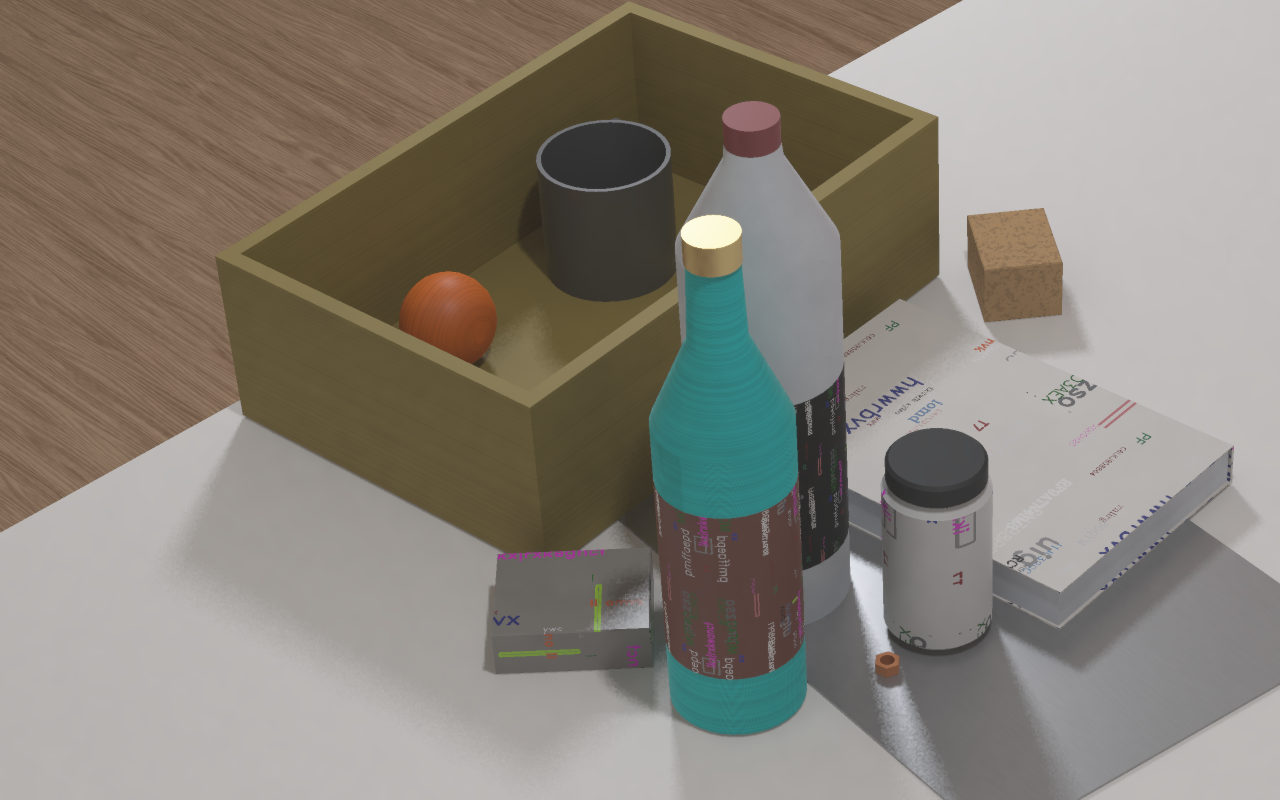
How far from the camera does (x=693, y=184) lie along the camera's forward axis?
2.113 m

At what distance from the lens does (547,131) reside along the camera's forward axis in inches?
80.76

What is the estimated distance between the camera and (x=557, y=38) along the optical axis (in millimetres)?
3594

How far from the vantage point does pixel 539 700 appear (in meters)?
1.705

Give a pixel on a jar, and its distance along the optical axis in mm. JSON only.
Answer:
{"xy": [937, 539], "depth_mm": 1661}

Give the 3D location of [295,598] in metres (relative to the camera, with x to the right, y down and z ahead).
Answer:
(-0.200, 0.115, 1.790)

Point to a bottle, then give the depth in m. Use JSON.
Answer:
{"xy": [727, 506], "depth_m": 1.577}

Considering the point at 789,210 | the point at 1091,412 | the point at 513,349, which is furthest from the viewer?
the point at 513,349

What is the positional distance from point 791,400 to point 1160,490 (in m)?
0.258

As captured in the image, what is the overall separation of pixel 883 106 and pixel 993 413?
0.232 meters

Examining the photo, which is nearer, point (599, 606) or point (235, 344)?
point (599, 606)

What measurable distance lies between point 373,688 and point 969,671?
331 millimetres

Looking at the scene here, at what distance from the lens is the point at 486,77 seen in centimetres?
353.2

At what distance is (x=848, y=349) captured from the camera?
6.247 ft

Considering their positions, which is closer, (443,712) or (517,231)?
(443,712)

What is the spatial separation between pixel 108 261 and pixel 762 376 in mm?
1826

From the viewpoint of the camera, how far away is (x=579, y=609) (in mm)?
1721

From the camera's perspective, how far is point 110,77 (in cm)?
358.7

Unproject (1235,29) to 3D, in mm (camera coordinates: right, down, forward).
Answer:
(433, -270, 2244)
